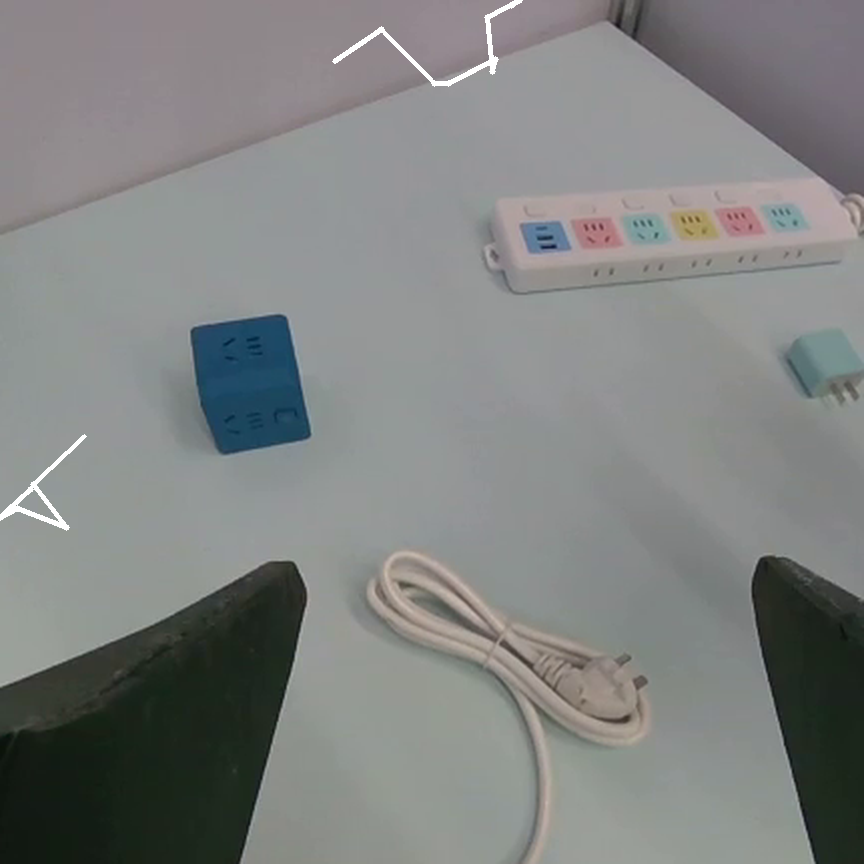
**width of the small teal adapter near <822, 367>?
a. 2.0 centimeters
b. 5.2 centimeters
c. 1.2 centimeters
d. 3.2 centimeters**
b. 5.2 centimeters

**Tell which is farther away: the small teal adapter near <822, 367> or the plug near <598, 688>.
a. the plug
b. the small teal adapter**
b. the small teal adapter

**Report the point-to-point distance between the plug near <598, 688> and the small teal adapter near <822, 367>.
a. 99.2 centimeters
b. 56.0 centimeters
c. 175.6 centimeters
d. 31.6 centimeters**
d. 31.6 centimeters

